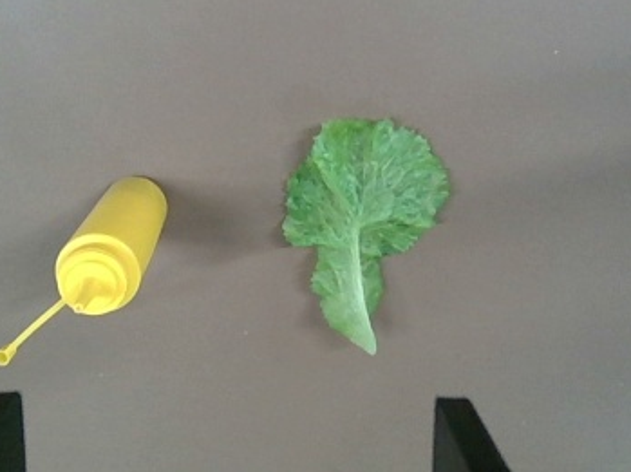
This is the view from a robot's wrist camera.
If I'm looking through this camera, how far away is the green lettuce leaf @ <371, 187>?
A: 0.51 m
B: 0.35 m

A

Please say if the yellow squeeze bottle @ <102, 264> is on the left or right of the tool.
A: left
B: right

A

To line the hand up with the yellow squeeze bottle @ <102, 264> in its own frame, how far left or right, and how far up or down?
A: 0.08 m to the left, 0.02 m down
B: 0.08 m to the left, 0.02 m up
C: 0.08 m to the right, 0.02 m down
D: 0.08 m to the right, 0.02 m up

A

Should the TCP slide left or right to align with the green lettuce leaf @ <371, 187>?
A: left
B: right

B

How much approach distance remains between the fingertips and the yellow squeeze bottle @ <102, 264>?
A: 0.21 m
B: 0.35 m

A

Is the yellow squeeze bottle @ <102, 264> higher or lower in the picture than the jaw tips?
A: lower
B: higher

B

